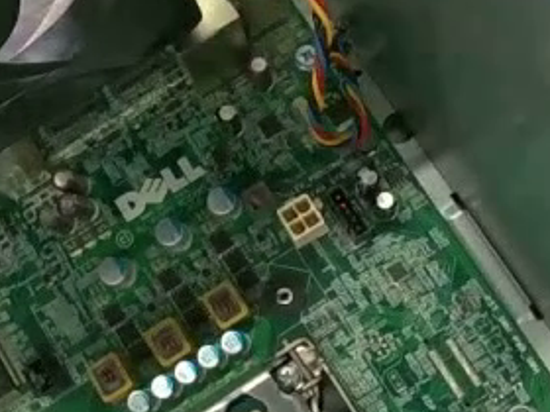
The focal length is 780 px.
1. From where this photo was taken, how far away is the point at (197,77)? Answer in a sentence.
Looking through the camera, the point at (197,77) is about 23 centimetres away.
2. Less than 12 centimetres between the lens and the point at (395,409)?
No.
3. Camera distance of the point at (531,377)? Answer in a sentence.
Looking through the camera, the point at (531,377) is about 21 centimetres away.
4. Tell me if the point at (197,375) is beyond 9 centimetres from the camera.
Yes.
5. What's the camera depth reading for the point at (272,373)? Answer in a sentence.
The range from the camera to the point at (272,373) is 21 centimetres.
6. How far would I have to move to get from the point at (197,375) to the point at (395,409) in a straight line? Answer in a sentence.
The Euclidean distance from the point at (197,375) to the point at (395,409) measures 6 centimetres.
